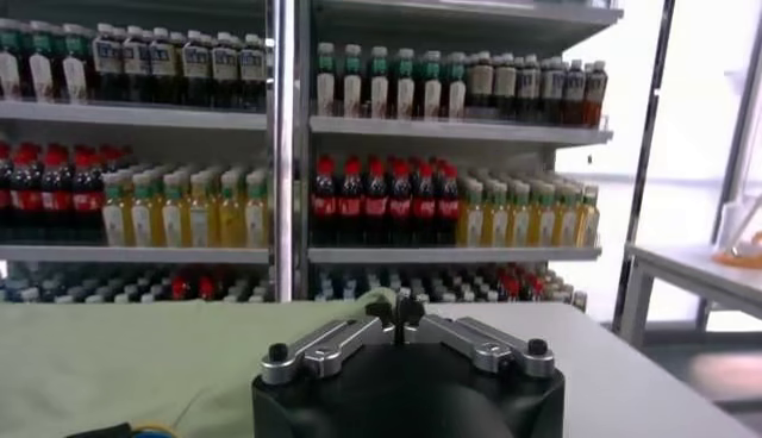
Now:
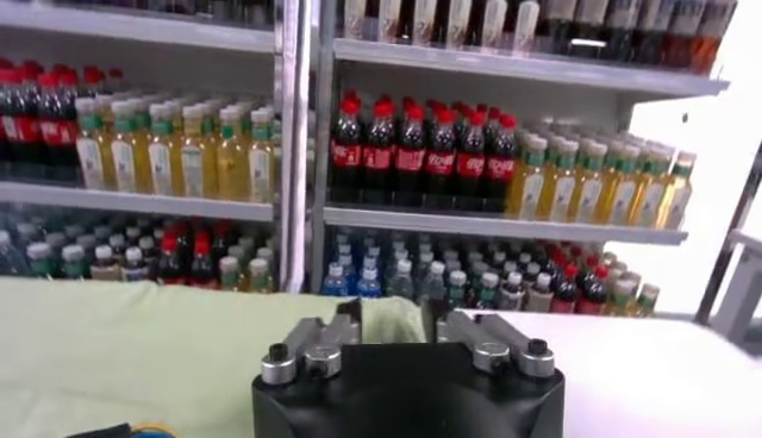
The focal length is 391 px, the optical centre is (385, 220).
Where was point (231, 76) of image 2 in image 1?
[224, 146]
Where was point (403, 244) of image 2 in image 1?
[375, 276]
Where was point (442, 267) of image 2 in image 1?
[408, 291]
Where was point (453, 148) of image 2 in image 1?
[409, 194]
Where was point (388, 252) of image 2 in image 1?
[364, 283]
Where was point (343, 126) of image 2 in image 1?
[321, 183]
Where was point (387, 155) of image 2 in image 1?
[357, 203]
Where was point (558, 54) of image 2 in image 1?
[484, 118]
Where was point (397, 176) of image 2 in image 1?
[366, 220]
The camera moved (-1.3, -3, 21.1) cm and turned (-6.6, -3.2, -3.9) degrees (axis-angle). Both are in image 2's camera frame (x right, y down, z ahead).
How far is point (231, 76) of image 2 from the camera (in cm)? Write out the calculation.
In image 1: (224, 146)
Lens distortion: small
With the camera's turn undone = (224, 146) rotated by (6.6, 3.2, 3.9) degrees = (252, 90)
Shift in x = 252 - 231 = 21 px
Pixels from centre = 252 - 385 = -133 px
Depth = (focal length * move right - pixels from centre * move ahead) / shift = (391 * (-1.3) - (-133) * 21.1) / 21 = (-508.3 - (-2806.3)) / 21 = 2298 / 21 = 109.4 cm
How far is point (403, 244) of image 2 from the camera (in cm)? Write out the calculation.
In image 1: (375, 276)
Lens distortion: small
With the camera's turn undone = (375, 276) rotated by (6.6, 3.2, 3.9) degrees = (395, 231)
Shift in y = 231 - 244 = -13 px
Pixels from centre = 231 - 220 = 11 px
Depth = (focal length * move down - pixels from centre * move ahead) / shift = (391 * (-3) - 11 * 21.1) / (-13) = (-1173 - 232.1) / (-13) = -1405.1 / (-13) = 108.1 cm
